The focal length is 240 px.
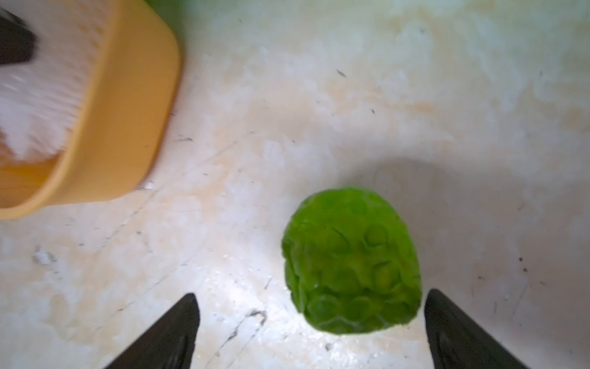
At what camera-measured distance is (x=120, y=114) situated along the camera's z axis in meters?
0.152

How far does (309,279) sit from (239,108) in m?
0.128

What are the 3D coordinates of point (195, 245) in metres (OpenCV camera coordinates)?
(-0.073, 0.042, 0.183)

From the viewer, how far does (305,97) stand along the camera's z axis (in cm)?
16.8

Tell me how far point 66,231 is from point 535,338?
13.23 inches

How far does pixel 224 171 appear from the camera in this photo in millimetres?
181

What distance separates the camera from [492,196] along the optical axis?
0.134m

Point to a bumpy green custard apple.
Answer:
(351, 263)

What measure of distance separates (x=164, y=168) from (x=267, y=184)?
0.285 ft

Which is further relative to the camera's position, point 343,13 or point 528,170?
point 343,13

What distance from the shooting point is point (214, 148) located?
184 mm

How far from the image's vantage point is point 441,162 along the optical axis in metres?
0.142

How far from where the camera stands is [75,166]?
5.44 inches

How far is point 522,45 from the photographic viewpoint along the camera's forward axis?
0.134 meters

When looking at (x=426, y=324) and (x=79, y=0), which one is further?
(x=79, y=0)

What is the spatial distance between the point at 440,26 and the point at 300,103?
0.101m

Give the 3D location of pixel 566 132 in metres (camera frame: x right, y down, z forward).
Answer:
(0.152, -0.027, 0.126)
